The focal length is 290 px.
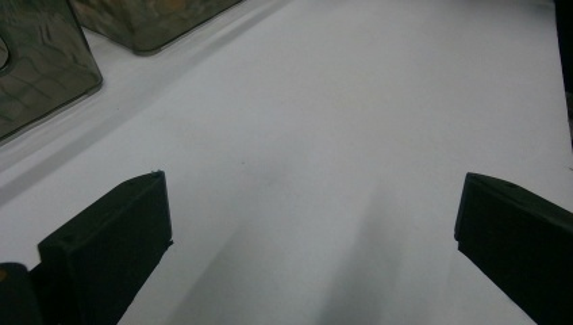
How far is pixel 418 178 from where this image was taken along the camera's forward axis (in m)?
0.158

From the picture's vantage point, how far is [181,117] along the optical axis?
165 mm

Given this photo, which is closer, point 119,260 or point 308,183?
point 119,260

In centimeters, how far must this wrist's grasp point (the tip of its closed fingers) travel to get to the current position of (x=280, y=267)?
3.8

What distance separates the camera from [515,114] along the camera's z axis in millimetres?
204

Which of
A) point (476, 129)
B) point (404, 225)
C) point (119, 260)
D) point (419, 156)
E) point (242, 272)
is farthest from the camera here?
point (476, 129)

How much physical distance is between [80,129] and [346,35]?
0.202 meters

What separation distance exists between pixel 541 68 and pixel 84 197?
0.342 metres

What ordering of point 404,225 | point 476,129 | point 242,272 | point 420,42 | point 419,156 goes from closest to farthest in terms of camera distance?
point 242,272
point 404,225
point 419,156
point 476,129
point 420,42

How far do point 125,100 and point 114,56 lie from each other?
4.7cm

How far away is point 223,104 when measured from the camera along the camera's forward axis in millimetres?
174

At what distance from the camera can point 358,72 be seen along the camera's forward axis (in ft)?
0.696

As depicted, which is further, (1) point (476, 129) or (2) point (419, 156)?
(1) point (476, 129)

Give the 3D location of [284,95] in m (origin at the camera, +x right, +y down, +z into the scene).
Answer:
(-0.001, -0.043, 0.187)

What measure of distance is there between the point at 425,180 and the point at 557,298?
0.099 m

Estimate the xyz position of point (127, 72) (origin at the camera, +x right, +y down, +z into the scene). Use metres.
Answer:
(-0.100, -0.056, 0.183)

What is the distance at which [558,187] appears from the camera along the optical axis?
0.543 ft

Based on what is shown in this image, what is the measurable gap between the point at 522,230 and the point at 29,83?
0.197m

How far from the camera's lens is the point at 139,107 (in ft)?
0.543

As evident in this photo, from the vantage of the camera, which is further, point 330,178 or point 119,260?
point 330,178

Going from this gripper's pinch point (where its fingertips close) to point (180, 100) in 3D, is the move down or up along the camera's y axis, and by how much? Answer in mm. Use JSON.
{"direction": "up", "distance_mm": 44}

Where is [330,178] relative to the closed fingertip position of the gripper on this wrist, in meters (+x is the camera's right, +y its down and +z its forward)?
(0.013, 0.001, 0.037)

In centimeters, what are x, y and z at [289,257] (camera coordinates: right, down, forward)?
(0.1, 4.0, 12.3)

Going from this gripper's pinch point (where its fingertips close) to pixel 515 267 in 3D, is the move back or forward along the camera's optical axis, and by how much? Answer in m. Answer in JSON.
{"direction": "back", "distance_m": 0.043}

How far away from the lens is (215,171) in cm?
14.5

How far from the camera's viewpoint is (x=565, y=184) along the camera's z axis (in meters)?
0.168

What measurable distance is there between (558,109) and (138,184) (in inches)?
10.97
